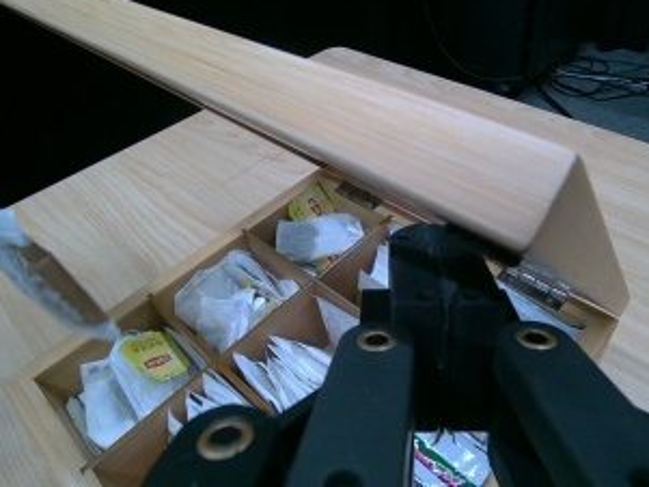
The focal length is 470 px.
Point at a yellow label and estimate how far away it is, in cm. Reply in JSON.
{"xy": [152, 352], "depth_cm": 26.0}
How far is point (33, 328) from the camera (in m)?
0.36
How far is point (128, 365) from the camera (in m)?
0.25
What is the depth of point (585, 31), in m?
2.18
